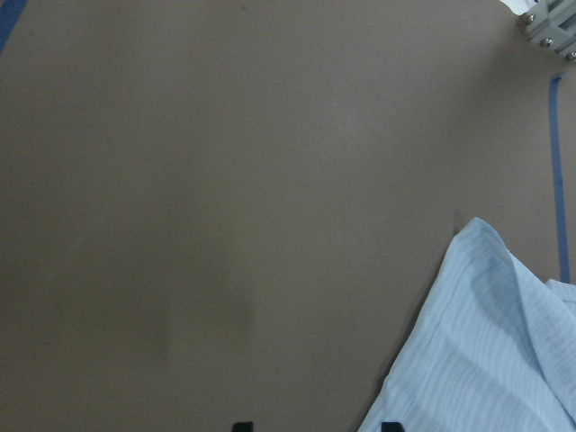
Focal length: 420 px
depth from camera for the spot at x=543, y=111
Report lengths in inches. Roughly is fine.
14 inches.
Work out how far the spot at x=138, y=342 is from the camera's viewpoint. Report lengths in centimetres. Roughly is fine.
20 centimetres or so.
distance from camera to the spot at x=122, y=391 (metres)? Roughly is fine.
It's 0.19 metres away.
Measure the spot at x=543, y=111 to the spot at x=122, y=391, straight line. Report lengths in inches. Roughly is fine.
15 inches or so.
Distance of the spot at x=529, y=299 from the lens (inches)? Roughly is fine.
I'd estimate 11 inches.
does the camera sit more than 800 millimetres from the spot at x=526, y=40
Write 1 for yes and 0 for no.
0
